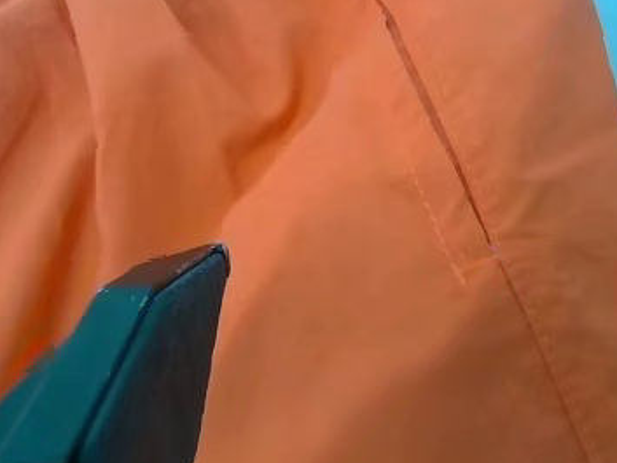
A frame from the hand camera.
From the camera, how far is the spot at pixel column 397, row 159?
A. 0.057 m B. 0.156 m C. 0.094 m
B
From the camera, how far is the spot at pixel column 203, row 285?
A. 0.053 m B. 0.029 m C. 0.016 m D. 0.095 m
D
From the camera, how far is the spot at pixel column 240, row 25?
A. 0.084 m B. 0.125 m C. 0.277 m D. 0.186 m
D
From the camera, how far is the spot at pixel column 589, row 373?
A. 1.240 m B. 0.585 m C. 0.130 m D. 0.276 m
C
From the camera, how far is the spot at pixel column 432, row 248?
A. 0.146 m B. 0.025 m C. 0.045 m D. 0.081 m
A
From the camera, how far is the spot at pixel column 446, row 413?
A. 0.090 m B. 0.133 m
B
